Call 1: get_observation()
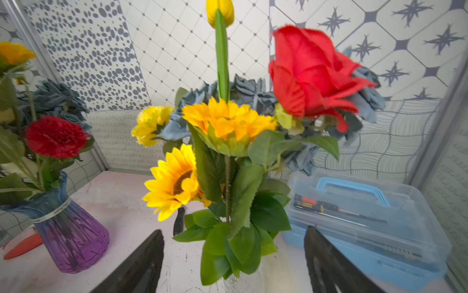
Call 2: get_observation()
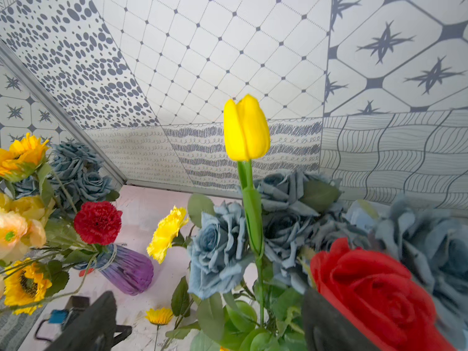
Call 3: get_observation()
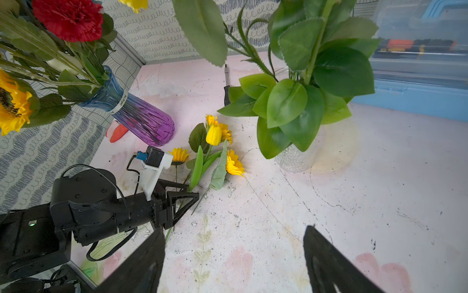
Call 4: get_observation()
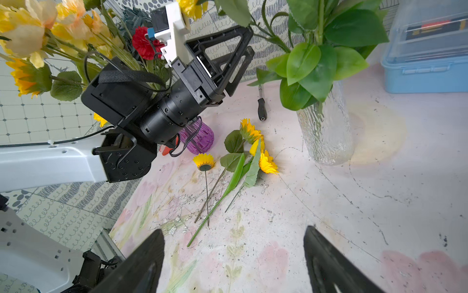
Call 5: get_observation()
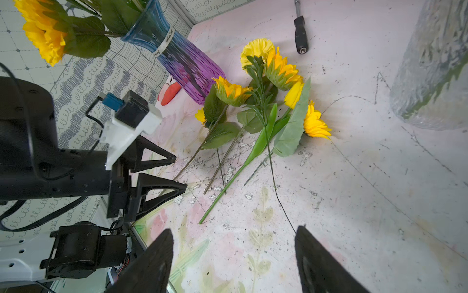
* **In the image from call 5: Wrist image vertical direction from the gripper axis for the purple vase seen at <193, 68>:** Up.
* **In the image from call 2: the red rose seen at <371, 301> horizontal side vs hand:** Right.
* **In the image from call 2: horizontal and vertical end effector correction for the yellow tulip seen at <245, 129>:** Right 1.1 inches / up 2.1 inches.
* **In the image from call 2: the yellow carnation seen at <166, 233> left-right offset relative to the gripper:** Left 2.0 inches.
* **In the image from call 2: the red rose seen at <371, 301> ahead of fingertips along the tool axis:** 0.5 inches.
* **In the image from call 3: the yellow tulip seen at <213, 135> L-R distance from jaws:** Left 1.7 inches.
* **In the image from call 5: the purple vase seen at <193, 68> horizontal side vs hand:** Left.
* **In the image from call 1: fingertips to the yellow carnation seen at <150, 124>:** Left 4.7 inches / up 0.2 inches / forward 6.3 inches.
